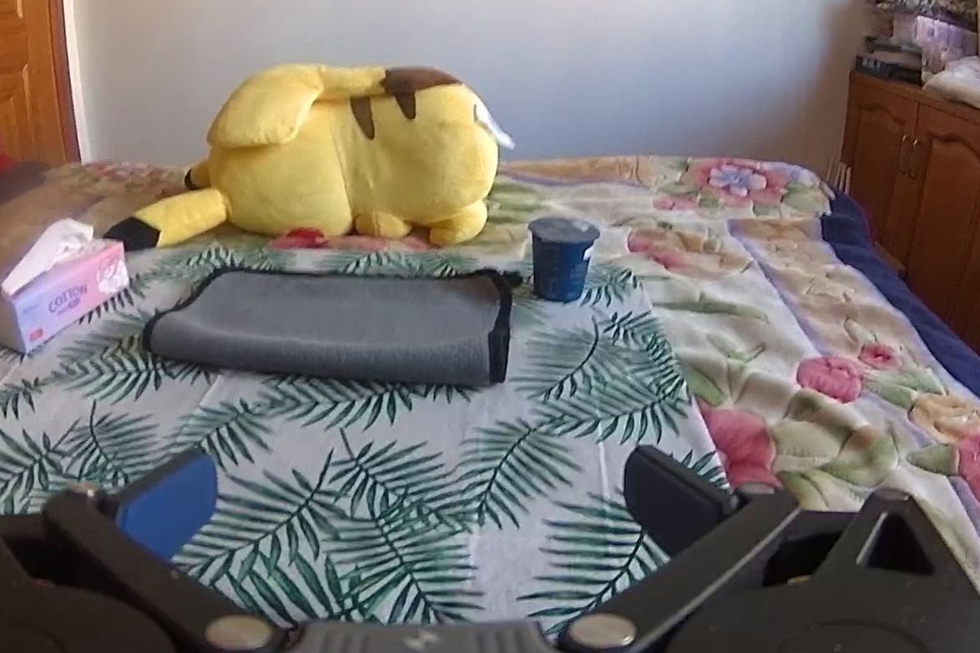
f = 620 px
If the photo were rotated 360 degrees, which side would the tissue box near (24, 318) end up on, left or right? Left
Say the grey towel near (270, 322) is blown rightward. Does it drift toward the middle or the edge of the image? The middle
